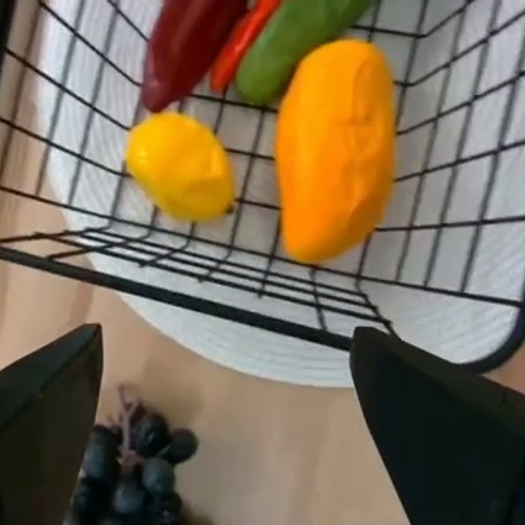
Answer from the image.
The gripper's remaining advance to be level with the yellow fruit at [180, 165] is 15.6 cm.
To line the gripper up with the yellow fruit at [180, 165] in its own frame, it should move 1.8 cm to the left and 2.0 cm up.
